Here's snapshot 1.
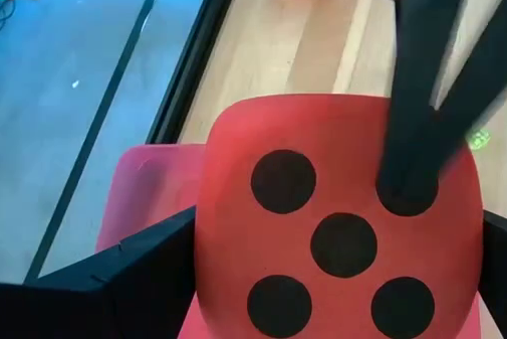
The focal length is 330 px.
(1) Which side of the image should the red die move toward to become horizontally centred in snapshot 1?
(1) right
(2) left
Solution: 2
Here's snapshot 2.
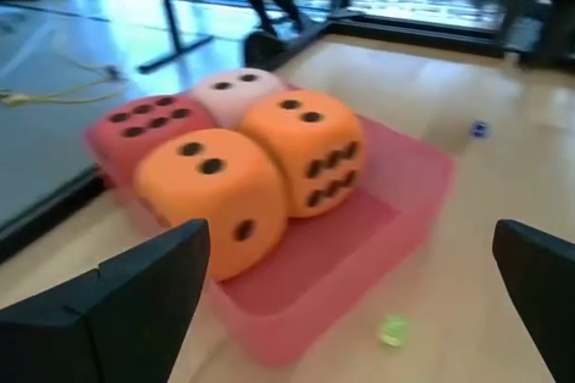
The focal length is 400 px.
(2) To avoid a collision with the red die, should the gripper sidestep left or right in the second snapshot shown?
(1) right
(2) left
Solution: 1
